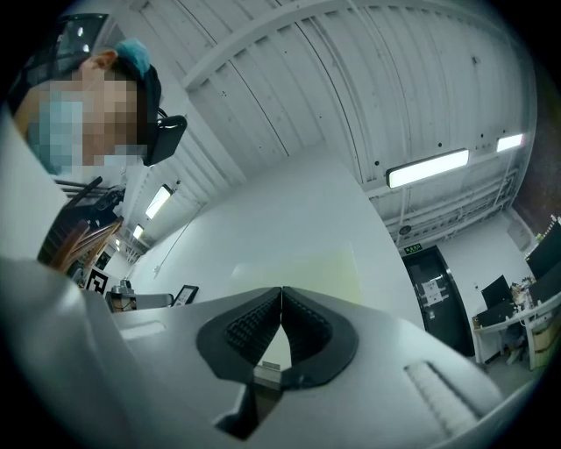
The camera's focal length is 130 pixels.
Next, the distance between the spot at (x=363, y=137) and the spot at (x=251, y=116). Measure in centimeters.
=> approximately 121.9 centimeters
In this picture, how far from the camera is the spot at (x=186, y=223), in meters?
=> approximately 1.792 meters
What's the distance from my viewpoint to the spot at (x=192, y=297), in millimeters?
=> approximately 516 millimeters
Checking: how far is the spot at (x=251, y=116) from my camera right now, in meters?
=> approximately 1.156 meters
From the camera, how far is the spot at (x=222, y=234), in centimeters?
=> approximately 84.3 centimeters
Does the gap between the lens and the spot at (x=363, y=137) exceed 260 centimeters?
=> no
